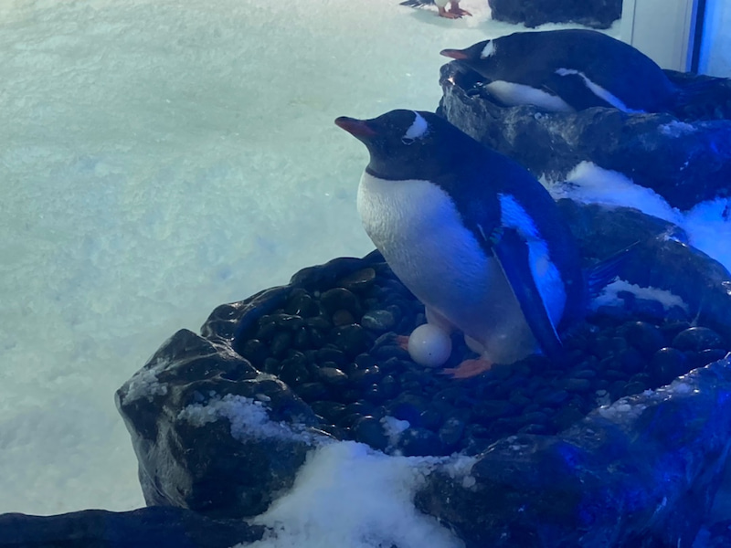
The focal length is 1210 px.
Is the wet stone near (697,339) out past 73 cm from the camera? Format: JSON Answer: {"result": true}
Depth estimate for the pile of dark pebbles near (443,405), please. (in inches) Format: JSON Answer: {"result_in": 63.4}
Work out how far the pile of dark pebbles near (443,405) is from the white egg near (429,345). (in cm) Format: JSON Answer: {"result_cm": 13.0}
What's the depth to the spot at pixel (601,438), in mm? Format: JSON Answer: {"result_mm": 1418}
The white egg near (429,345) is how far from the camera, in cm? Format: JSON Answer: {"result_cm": 171.7}
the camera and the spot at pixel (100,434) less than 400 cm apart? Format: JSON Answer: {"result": true}
